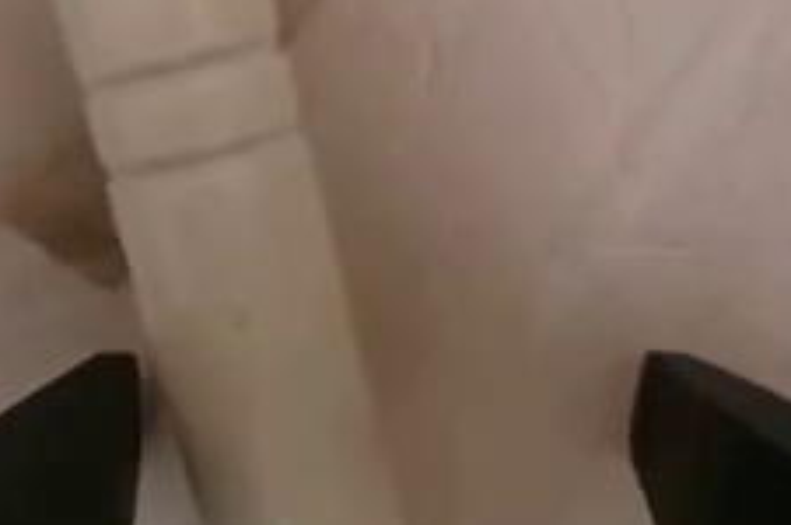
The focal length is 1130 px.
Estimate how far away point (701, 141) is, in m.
0.109
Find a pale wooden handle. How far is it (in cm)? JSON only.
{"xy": [218, 306], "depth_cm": 9.7}
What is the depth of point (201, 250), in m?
0.097
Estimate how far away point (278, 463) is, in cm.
9.8
